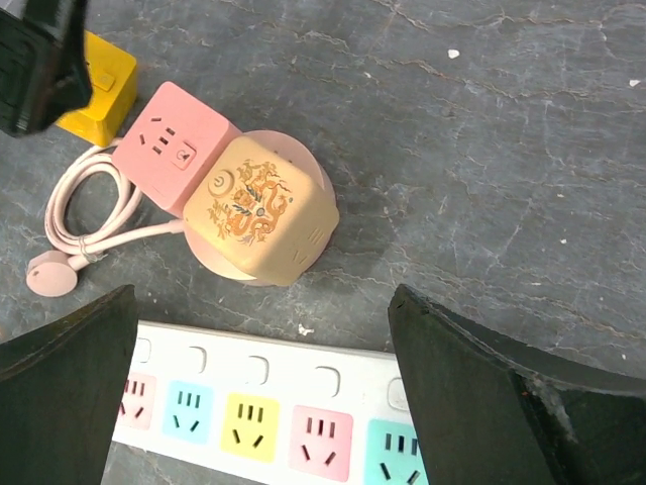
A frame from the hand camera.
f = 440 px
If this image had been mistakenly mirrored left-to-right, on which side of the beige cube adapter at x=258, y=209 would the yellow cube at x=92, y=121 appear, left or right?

Right.

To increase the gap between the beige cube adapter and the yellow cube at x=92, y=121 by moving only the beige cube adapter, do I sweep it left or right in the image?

Right.

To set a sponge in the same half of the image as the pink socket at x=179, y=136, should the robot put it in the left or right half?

Left.

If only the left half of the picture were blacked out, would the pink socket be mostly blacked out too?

Yes.

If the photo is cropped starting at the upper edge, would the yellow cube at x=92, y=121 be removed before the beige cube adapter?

Yes.

